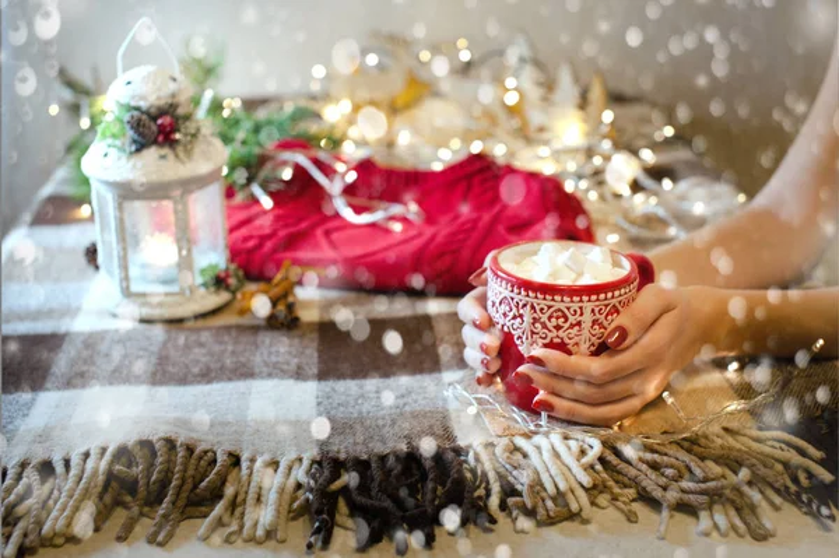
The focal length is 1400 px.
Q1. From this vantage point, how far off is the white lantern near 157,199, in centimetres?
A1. 103.5 centimetres

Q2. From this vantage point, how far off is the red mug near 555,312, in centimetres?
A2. 85.5 centimetres

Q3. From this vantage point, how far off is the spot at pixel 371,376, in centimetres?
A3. 97.9 centimetres

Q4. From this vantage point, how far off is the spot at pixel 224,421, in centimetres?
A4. 90.8 centimetres

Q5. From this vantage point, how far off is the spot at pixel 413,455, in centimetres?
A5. 86.7 centimetres

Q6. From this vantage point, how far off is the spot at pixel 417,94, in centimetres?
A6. 154.6 centimetres

